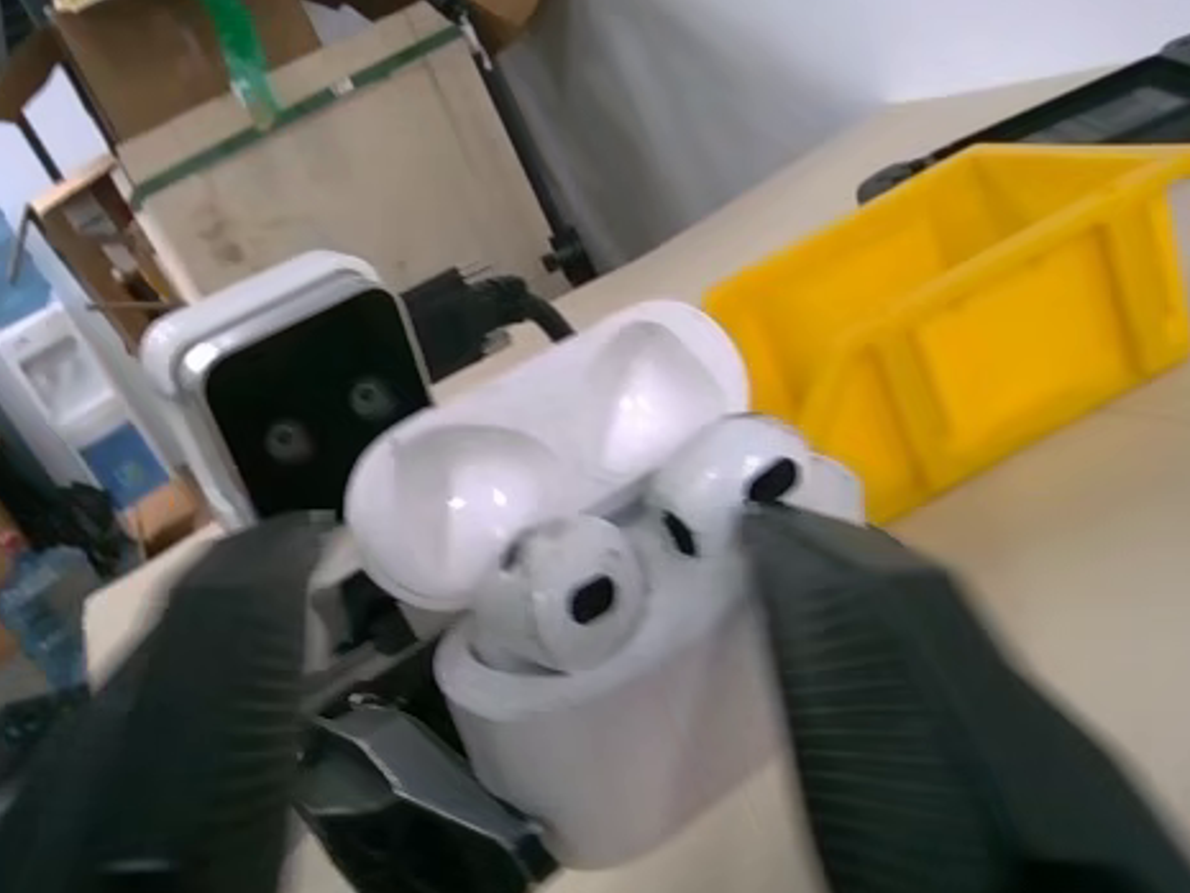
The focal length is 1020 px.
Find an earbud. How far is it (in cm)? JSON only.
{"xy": [566, 592], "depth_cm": 10.0}
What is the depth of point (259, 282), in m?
0.195
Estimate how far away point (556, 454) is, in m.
0.113
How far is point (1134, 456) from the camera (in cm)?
34.0
